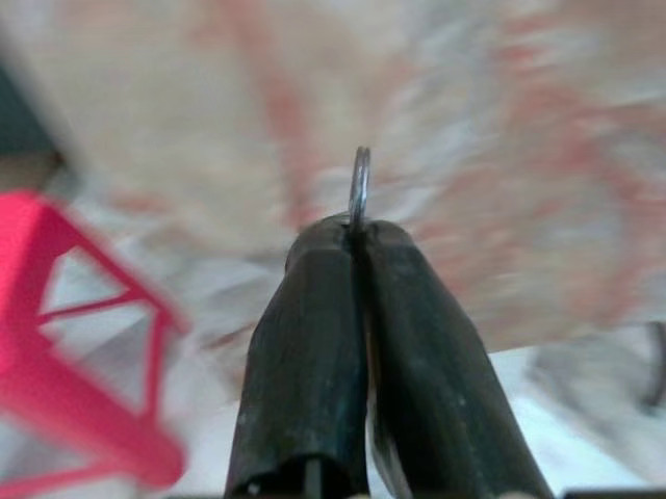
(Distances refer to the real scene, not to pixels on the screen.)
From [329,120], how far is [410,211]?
109mm

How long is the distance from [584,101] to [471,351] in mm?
298

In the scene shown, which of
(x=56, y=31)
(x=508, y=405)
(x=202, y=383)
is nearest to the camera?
(x=508, y=405)

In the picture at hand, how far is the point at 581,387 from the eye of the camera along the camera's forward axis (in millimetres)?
821

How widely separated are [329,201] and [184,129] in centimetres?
11.3

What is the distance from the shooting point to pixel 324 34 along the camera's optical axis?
23.1cm

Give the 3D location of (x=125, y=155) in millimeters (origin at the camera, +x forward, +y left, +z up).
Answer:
(267, 131, 57)

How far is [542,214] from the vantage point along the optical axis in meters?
0.366

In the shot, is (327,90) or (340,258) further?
(327,90)

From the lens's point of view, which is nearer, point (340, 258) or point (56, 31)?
point (340, 258)

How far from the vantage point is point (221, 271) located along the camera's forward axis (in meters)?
0.358

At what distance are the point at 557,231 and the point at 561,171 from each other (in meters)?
0.075

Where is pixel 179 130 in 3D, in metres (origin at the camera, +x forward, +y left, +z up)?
(0.260, 0.094, 0.071)

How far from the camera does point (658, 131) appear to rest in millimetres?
318

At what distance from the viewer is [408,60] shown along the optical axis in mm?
249

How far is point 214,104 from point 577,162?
10.79 inches

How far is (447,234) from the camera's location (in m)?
0.365

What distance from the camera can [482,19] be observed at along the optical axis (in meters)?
0.238

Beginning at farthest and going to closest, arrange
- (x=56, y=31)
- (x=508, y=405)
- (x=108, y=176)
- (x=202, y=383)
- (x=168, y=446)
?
1. (x=202, y=383)
2. (x=168, y=446)
3. (x=108, y=176)
4. (x=56, y=31)
5. (x=508, y=405)

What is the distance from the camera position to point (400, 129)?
0.924 ft

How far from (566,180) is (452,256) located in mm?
113

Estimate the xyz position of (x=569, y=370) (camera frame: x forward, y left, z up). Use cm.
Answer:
(84.0, -48.0, -25.3)

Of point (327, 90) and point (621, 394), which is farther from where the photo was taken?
point (621, 394)
